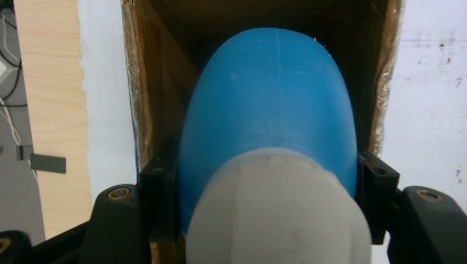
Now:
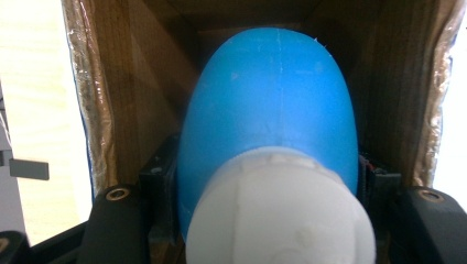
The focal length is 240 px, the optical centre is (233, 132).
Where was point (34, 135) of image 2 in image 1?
[54, 133]
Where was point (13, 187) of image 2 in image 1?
[33, 179]
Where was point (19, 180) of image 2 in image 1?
[38, 173]
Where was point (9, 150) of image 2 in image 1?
[29, 145]
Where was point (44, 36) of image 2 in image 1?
[66, 44]
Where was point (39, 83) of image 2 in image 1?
[59, 85]
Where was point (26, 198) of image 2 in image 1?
[45, 190]
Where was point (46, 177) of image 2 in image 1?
[63, 171]
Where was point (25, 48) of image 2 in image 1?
[48, 54]
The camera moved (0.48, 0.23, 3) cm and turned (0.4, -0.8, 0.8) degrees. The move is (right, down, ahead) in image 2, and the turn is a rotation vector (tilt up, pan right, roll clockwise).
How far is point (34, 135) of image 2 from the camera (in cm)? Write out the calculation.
In image 1: (54, 133)
Lens distortion: small
Corrected for the turn = (54, 133) rotated by (-0.4, 0.8, -0.8) degrees = (59, 137)
Parallax in x = 59 - 34 = 25 px
Pixels from centre = 59 - 233 = -174 px
Depth = (focal length * move right - pixels from centre * move ahead) / parallax = (240 * 0.48 - (-174) * 3) / 25 = (115.2 - (-522)) / 25 = 637.2 / 25 = 25.5 cm
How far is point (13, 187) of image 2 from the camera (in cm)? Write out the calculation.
In image 1: (33, 179)
Lens distortion: small
Corrected for the turn = (33, 179) rotated by (-0.4, 0.8, -0.8) degrees = (39, 183)
Parallax in x = 39 - 13 = 26 px
Pixels from centre = 39 - 233 = -194 px
Depth = (focal length * move right - pixels from centre * move ahead) / parallax = (240 * 0.48 - (-194) * 3) / 26 = (115.2 - (-582)) / 26 = 697.2 / 26 = 26.8 cm
